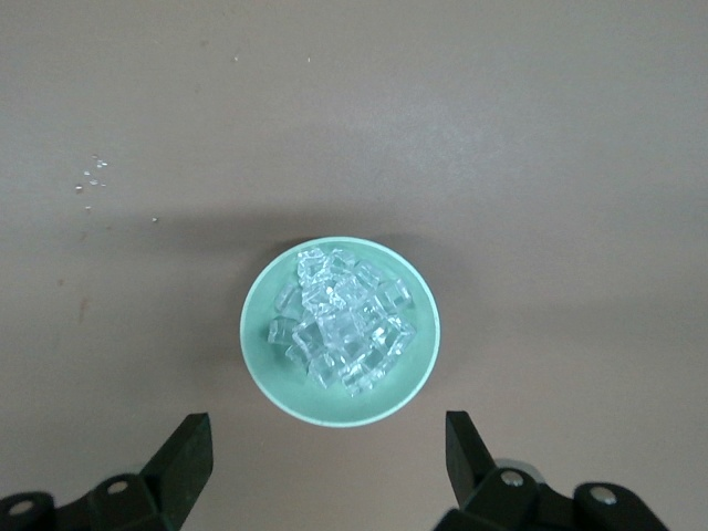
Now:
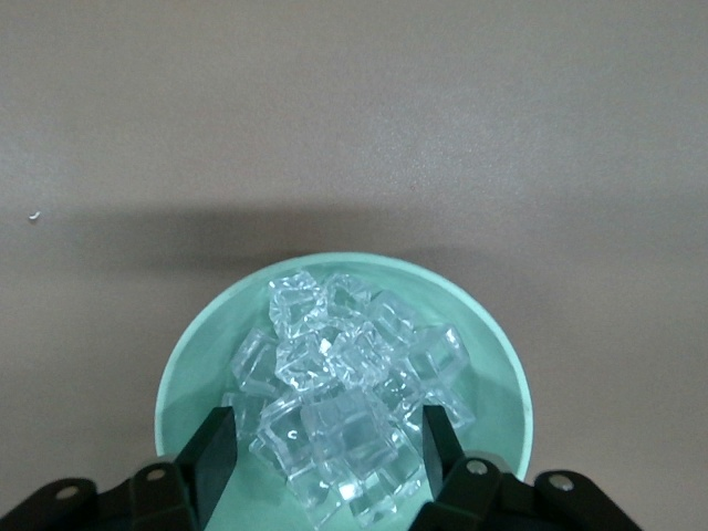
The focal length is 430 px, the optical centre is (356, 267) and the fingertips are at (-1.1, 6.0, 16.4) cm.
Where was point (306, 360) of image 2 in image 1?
[319, 296]
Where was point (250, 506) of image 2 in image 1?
[288, 382]
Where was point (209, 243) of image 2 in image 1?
[259, 233]
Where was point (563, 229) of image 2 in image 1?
[469, 222]
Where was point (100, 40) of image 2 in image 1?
[195, 117]
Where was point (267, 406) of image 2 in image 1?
[296, 326]
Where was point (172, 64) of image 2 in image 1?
[237, 129]
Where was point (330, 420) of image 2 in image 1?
[332, 329]
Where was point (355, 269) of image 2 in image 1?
[346, 246]
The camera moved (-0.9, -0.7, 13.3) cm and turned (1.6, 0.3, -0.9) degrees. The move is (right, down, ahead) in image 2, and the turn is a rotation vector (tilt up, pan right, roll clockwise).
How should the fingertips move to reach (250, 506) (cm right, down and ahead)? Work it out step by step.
In image 1: (288, 382)
Lens distortion: small
Without the rotation = (288, 382) rotated by (-1.6, -0.3, 0.9) degrees = (283, 394)
Parallax in y = 394 - 506 = -112 px
Pixels from centre = 394 - 267 = 127 px
Depth = (focal length * move down - pixels from centre * move ahead) / parallax = (430 * (-0.7) - 127 * 13.3) / (-112) = (-301 - 1689.1) / (-112) = -1990.1 / (-112) = 17.8 cm
Right of the camera = (x - centre x) * depth / focal length = (250 - 356) * 17.8 / 430 = -4.4 cm
Down from the camera = (y - centre y) * depth / focal length = (506 - 267) * 17.8 / 430 = 9.9 cm
From the fingertips = (right, down, depth) - fingertips = (-4.4, 9.9, 17.8) - (-1.1, 6.0, 16.4) = (-3.3, 3.9, 1.4) cm
If I closed now, would that point be between the fingertips? no
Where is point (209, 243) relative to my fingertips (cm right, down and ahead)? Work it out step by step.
In image 1: (259, 233)
Lens distortion: small
Without the rotation = (259, 233) rotated by (-1.6, -0.3, 0.9) degrees = (257, 243)
Parallax in x = 257 - 209 = 48 px
Pixels from centre = 257 - 356 = -99 px
Depth = (focal length * move right - pixels from centre * move ahead) / parallax = (430 * (-0.9) - (-99) * 13.3) / 48 = (-387 - (-1316.7)) / 48 = 929.7 / 48 = 19.4 cm
Right of the camera = (x - centre x) * depth / focal length = (209 - 356) * 19.4 / 430 = -6.6 cm
Down from the camera = (y - centre y) * depth / focal length = (243 - 267) * 19.4 / 430 = -1.1 cm
From the fingertips = (right, down, depth) - fingertips = (-6.6, -1.1, 19.4) - (-1.1, 6.0, 16.4) = (-5.5, -7.1, 3.0) cm
If I closed now, would that point be between the fingertips? no
